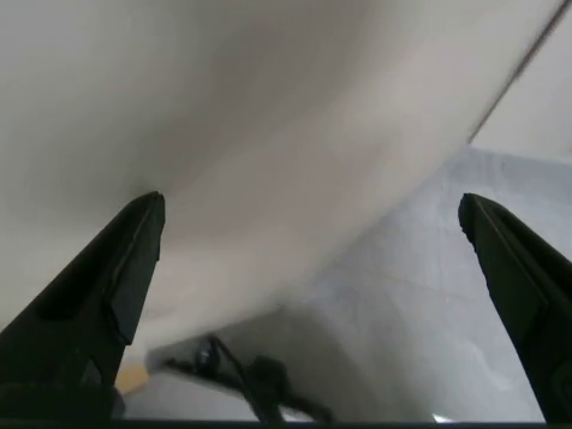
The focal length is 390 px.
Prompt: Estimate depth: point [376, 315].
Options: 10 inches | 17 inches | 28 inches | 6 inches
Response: 28 inches

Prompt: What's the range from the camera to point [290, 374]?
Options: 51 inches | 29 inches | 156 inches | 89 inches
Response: 29 inches

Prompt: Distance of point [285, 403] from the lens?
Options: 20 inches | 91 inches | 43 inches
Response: 20 inches

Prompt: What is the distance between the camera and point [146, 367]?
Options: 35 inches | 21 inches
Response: 21 inches

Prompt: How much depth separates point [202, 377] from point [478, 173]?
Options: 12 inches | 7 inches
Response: 7 inches

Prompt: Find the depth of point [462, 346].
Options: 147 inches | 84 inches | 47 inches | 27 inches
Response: 27 inches

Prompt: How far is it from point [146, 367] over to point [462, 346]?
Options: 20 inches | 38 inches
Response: 20 inches

